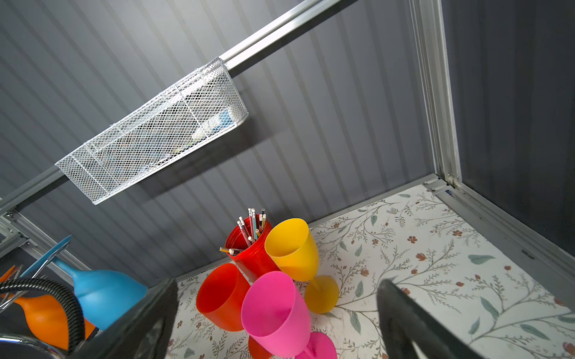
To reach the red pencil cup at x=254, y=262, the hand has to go left.
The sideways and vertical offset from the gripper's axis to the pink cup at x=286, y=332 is one centimetre to the right and eighteen centimetres down.
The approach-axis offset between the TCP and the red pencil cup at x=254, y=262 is twenty-three centimetres.
